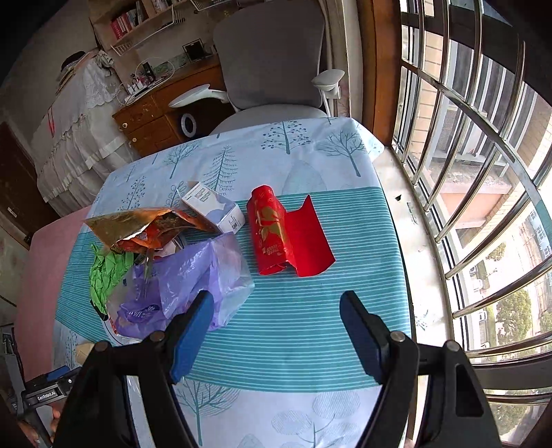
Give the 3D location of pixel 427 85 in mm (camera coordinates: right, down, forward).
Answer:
(515, -518, 440)

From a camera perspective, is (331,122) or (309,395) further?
(331,122)

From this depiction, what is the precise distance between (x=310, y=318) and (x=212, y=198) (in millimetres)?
177

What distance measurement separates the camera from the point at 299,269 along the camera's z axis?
196 millimetres

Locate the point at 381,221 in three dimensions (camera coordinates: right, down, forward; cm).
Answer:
(12.1, -1.8, 22.3)

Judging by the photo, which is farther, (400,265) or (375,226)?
(375,226)

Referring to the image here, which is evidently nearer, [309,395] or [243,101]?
[309,395]

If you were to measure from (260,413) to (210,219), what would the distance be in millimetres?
210

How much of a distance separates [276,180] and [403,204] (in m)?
0.535

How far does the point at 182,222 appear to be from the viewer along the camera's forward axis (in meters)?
0.214

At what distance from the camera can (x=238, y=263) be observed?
18.7cm

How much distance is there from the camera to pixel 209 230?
245 millimetres

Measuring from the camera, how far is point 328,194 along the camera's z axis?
0.847 ft

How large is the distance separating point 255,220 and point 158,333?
15.5cm

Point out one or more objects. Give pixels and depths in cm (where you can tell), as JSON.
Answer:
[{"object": "curled red paper", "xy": [288, 234]}, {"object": "purple bag", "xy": [186, 283], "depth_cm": 14.5}, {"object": "foil snack bag", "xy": [145, 224], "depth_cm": 16.7}, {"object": "grey chair", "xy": [273, 65], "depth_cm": 61.6}, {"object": "white box", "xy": [216, 207], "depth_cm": 23.8}]

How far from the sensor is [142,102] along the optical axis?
2.579 feet

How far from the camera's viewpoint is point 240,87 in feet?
2.374

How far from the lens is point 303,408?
14.3cm
